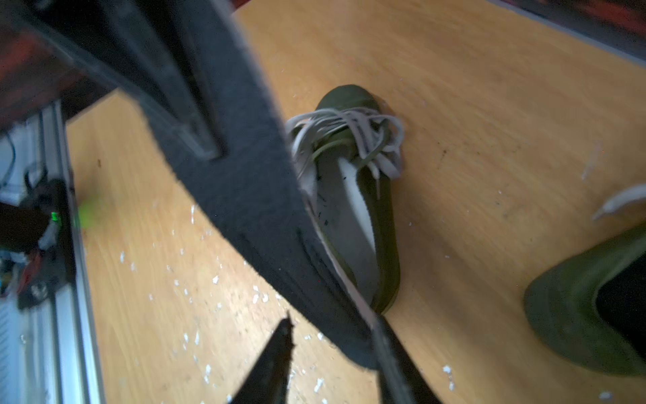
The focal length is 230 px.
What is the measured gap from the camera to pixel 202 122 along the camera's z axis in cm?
8.5

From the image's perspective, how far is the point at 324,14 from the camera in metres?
0.428

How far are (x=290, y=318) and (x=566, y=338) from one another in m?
0.225

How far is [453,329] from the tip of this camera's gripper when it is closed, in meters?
0.172

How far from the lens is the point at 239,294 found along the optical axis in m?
0.260

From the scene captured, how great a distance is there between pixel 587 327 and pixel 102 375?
455 mm

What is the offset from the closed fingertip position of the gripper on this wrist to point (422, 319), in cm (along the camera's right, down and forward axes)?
(9.1, 5.5, 11.9)

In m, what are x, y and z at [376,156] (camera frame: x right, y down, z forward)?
(0.048, -0.039, 0.214)

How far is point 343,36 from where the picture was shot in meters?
0.393

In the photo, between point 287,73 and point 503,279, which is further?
point 287,73

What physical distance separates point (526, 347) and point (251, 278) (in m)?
0.268

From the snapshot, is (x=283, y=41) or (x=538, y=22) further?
(x=283, y=41)

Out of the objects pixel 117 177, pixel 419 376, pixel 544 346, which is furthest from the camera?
pixel 117 177

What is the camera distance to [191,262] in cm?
28.8

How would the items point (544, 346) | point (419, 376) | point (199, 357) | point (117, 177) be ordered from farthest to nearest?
point (117, 177) > point (199, 357) > point (544, 346) > point (419, 376)

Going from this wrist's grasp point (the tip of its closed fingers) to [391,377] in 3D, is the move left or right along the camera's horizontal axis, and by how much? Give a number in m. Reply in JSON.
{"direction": "right", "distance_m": 0.018}

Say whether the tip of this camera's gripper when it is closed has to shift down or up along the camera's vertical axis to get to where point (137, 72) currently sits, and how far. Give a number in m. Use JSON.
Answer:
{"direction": "up", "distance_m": 0.093}

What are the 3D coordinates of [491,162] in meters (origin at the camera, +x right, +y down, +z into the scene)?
(0.189, -0.041, 0.259)

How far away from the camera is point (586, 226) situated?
216mm

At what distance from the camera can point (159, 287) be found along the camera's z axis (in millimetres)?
284

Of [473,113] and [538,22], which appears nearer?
[473,113]

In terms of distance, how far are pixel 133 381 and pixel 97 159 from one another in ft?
1.179

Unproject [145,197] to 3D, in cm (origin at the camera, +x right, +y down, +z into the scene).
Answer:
(-27.6, -0.5, 34.7)

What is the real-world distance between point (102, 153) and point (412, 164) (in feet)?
1.734

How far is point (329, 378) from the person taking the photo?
0.693 ft

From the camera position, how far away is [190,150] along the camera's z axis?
0.097 metres

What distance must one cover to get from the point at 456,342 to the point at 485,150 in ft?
0.645
